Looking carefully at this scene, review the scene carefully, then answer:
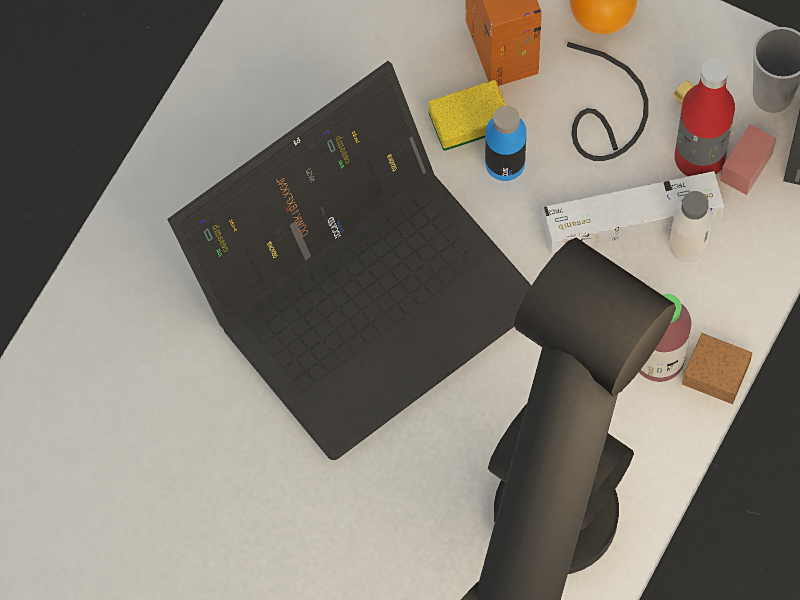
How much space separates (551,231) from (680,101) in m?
0.237

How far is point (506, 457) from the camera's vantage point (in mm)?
3092

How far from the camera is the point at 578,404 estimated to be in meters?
2.795

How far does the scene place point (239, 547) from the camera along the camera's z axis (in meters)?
3.301

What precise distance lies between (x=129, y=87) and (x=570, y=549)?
1711 mm

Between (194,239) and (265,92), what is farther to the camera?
(265,92)

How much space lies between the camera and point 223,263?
131.07 inches

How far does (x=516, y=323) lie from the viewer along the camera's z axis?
9.217 feet

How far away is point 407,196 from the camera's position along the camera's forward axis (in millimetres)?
3443

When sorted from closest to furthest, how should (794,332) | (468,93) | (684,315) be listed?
(684,315)
(468,93)
(794,332)

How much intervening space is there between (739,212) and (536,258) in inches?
9.67

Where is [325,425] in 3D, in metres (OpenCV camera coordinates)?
(-0.085, 0.143, 3.340)

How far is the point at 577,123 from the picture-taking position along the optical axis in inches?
137.04

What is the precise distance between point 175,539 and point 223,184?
40.5 cm

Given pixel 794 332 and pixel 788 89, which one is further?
pixel 794 332

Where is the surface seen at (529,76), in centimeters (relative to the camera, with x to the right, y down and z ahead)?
(15.5, -26.8, 351.0)

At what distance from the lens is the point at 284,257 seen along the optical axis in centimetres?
338.2

